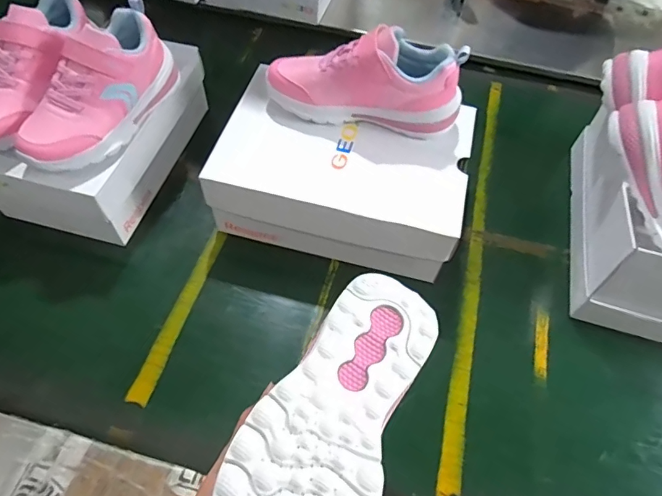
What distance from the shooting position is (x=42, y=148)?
522 millimetres

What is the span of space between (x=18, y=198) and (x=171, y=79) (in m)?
0.24

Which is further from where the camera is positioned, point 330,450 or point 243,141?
point 243,141

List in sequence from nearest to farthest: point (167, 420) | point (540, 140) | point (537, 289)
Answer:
point (167, 420), point (537, 289), point (540, 140)

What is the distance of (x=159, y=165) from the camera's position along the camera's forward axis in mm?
662

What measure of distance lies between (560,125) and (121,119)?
0.74m

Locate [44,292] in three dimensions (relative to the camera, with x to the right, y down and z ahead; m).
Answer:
(-0.371, 0.057, 0.607)

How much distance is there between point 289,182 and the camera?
576 mm

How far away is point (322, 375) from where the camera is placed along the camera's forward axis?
324mm

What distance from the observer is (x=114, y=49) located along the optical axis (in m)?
0.53

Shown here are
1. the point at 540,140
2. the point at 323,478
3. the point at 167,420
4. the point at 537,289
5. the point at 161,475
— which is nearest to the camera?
the point at 323,478

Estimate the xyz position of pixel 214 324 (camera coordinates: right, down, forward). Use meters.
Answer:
(-0.147, 0.096, 0.592)

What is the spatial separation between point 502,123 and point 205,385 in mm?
727

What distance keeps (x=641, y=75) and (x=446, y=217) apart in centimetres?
30.1

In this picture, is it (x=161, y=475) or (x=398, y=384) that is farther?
(x=161, y=475)

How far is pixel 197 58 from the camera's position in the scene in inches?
27.47

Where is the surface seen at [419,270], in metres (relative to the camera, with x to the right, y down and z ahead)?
(0.116, 0.029, 0.611)

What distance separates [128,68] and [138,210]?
0.19 metres

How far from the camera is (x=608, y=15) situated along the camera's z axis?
0.98m

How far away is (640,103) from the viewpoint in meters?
0.55

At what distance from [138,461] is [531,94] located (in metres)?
0.86

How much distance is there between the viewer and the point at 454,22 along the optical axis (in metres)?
0.96

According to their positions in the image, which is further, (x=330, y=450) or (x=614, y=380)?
(x=614, y=380)
